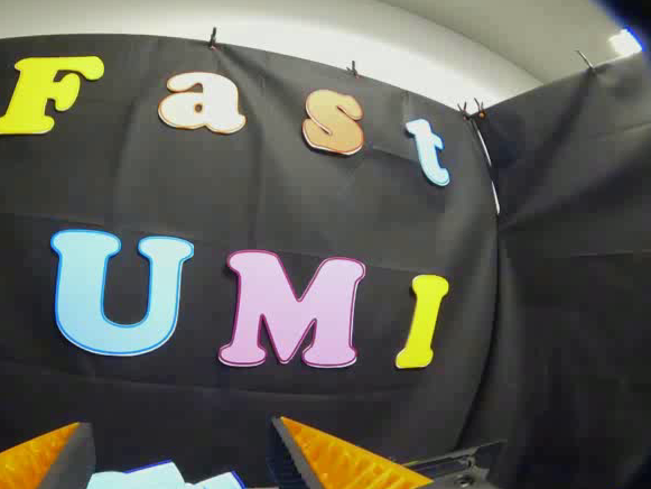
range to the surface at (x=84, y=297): 65.9 centimeters
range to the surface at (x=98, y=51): 79.3 centimeters
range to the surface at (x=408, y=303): 102.2 centimeters
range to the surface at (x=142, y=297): 71.8 centimeters
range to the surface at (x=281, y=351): 83.4 centimeters
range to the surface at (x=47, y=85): 70.7 centimeters
